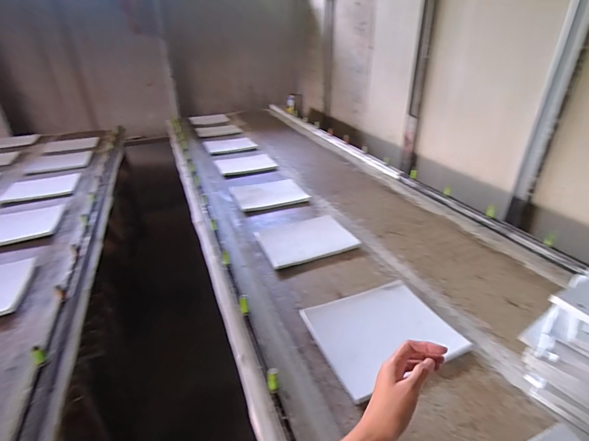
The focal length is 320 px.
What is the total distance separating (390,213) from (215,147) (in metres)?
1.128

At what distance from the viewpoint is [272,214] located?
1175 mm

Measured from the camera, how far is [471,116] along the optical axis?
1509 mm

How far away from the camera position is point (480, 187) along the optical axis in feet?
4.844

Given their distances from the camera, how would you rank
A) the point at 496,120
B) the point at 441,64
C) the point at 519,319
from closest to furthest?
the point at 519,319 → the point at 496,120 → the point at 441,64

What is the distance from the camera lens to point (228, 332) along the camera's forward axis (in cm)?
71.1

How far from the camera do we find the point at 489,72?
140.9 cm

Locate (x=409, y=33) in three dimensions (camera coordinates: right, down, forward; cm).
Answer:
(67.5, -110.0, 189.5)

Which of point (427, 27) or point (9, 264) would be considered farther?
point (427, 27)

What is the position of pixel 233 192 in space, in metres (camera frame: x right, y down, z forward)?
(-0.246, -0.113, 1.312)

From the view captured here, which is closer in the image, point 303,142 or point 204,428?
point 204,428

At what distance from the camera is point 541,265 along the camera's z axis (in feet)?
2.943

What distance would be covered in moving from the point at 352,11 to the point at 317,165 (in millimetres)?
1285

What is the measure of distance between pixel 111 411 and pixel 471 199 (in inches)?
67.26

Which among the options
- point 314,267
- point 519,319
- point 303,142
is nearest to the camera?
point 519,319

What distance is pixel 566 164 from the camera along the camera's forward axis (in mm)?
1185

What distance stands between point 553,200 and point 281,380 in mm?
1263

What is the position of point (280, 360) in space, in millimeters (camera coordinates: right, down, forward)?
(-26, 267, 617)

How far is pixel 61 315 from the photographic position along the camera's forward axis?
73.1 cm

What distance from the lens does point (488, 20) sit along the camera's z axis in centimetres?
136.4

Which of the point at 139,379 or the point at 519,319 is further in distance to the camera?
the point at 139,379

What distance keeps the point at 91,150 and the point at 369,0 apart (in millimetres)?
1923

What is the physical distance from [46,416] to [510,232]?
1215mm
